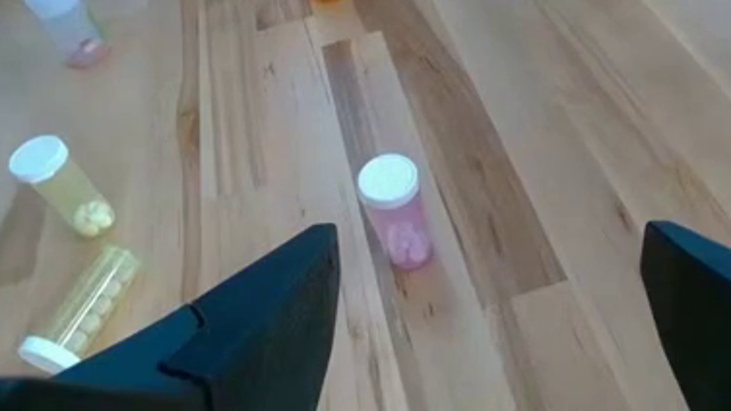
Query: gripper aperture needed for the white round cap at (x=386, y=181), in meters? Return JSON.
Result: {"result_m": 0.027}
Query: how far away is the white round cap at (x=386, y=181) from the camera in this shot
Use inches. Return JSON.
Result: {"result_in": 10.8}
